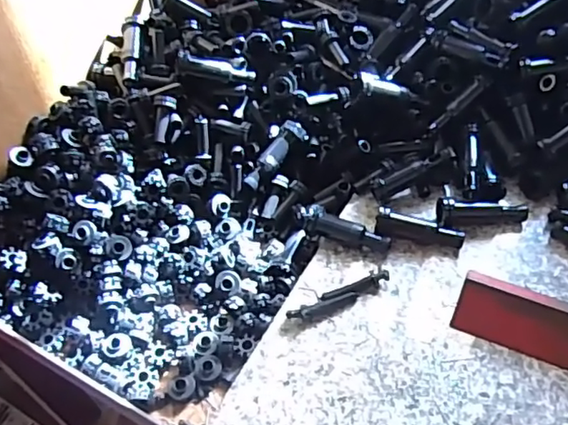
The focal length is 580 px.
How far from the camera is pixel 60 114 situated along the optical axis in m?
0.47

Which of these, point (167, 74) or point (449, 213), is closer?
point (449, 213)

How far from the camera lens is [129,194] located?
18.14 inches

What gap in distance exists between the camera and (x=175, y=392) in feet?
1.29

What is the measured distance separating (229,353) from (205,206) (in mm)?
129

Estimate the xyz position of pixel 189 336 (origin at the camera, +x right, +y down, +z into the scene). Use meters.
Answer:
(-0.069, 0.091, 0.419)

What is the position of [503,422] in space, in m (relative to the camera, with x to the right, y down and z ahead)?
(0.135, 0.130, 0.356)

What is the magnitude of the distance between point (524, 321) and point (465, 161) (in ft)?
0.45

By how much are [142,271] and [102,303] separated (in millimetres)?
38

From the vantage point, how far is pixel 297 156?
495mm

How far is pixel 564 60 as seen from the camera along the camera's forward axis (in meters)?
0.46

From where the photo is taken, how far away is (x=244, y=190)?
0.49 meters

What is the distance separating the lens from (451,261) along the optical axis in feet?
1.42

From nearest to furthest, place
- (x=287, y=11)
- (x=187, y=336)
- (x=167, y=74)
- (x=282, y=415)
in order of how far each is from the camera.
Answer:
1. (x=282, y=415)
2. (x=187, y=336)
3. (x=167, y=74)
4. (x=287, y=11)

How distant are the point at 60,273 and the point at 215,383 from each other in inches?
5.72

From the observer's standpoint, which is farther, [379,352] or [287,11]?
[287,11]

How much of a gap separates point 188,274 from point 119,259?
0.05 metres

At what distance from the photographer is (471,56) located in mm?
478

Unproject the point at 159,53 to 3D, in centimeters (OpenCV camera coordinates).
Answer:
(-10.9, -14.0, 50.6)

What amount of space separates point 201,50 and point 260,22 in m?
0.07

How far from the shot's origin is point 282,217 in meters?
0.48

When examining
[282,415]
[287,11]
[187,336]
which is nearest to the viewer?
[282,415]

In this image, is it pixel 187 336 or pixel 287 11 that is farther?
pixel 287 11
